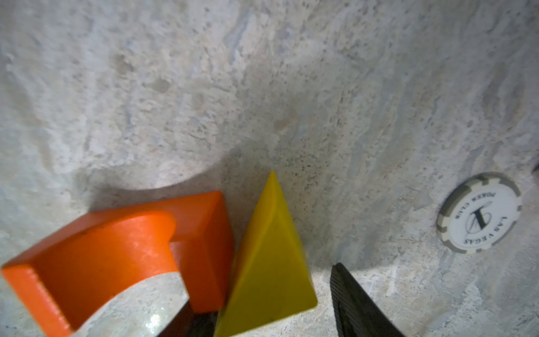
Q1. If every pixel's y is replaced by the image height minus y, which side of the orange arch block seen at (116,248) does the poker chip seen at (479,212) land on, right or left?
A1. right

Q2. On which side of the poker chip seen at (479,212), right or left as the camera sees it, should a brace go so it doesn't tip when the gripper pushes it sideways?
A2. right

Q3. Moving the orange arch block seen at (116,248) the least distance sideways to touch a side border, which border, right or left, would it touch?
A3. left

